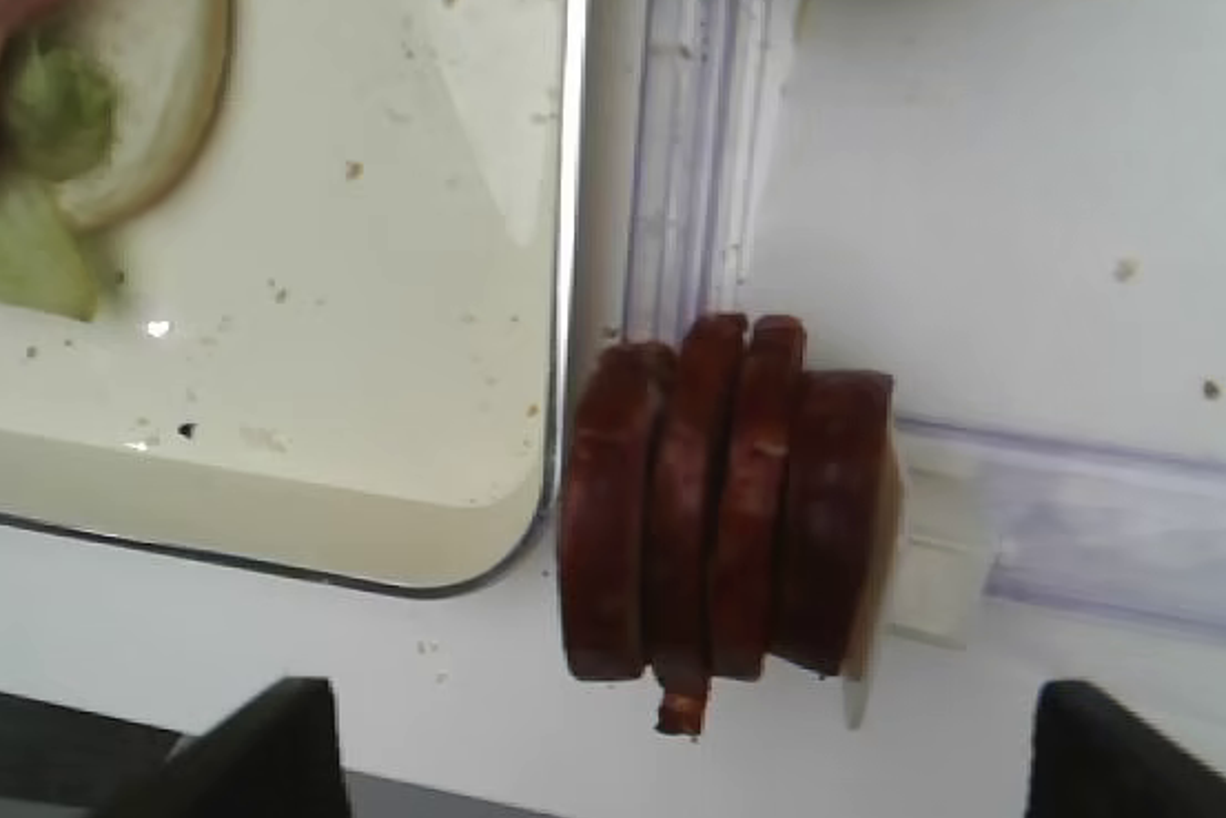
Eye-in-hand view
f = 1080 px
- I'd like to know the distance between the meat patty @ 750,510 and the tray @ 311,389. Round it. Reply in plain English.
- Looks like 5 inches.
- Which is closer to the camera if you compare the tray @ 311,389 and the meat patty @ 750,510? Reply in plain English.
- I'd say the meat patty.
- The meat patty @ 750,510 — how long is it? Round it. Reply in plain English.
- Somewhere around 2 inches.
